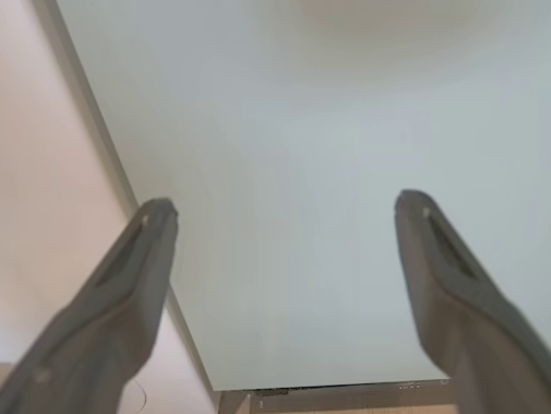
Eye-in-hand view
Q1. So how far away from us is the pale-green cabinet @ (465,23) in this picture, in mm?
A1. ~253mm

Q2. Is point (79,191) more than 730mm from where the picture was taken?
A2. no

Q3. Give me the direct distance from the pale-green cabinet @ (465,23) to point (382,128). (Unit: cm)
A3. ~7.2cm

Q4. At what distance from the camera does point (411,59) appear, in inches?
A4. ~10.5in

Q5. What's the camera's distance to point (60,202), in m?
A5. ~0.346m

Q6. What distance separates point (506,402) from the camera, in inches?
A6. ~2.8in

